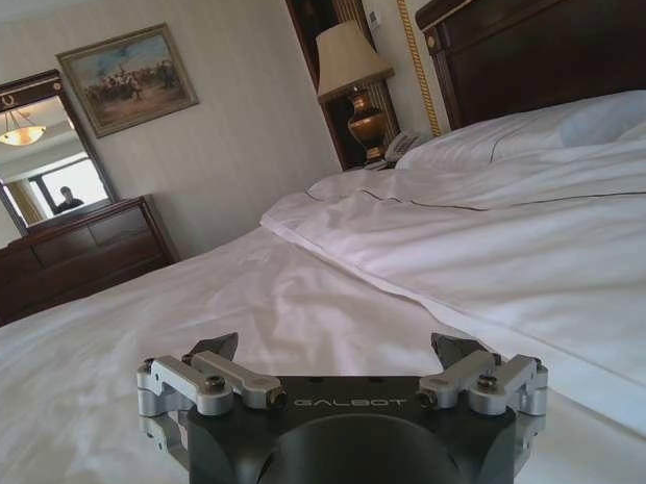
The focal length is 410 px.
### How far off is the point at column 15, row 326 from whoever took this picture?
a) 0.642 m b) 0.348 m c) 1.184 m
c

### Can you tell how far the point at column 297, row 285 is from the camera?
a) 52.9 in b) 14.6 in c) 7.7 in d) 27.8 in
d

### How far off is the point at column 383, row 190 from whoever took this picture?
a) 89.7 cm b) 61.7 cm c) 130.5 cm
a

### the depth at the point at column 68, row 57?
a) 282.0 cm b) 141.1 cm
a

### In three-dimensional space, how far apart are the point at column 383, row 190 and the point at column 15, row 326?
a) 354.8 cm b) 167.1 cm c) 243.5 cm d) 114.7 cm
d

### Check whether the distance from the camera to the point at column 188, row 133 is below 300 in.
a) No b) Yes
b

